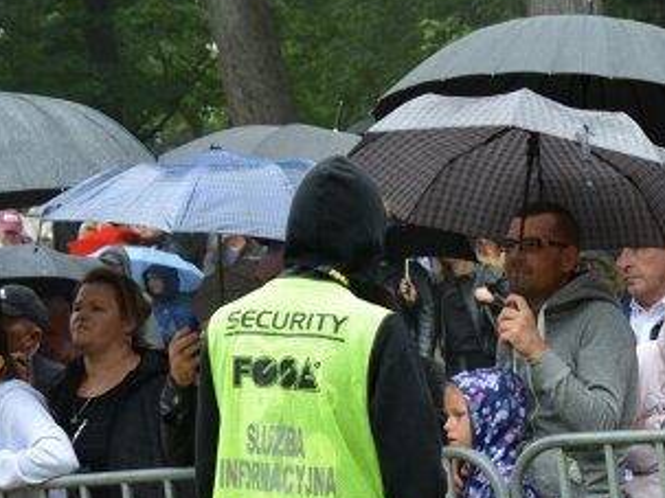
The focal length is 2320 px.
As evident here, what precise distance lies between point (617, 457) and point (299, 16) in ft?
90.2

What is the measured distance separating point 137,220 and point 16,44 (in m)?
26.9

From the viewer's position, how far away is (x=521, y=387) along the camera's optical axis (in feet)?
22.3

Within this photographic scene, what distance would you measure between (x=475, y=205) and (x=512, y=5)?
18.1m

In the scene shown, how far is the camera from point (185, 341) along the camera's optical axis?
23.2ft

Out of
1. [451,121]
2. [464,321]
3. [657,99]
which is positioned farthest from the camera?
[464,321]

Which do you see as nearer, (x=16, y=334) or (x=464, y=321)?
(x=16, y=334)

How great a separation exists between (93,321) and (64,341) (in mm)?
1698

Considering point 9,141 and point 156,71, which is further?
point 156,71

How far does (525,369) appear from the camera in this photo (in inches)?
267

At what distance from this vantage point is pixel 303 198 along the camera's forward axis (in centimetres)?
567

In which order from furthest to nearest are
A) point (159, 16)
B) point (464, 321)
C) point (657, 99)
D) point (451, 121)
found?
point (159, 16), point (464, 321), point (657, 99), point (451, 121)

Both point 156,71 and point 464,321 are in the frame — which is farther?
point 156,71

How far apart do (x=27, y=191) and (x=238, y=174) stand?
0.96 meters

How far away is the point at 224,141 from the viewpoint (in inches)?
358

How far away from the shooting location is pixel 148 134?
34915mm

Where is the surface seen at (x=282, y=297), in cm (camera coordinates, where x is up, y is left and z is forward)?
(-12, 12, 566)

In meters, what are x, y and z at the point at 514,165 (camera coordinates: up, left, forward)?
(0.26, -0.57, 7.25)

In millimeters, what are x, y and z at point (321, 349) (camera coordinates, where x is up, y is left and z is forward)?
(-242, 26, 5568)

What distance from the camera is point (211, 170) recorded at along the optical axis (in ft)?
24.2

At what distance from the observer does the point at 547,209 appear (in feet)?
22.9

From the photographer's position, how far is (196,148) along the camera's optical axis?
810 cm

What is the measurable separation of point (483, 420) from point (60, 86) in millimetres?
27442
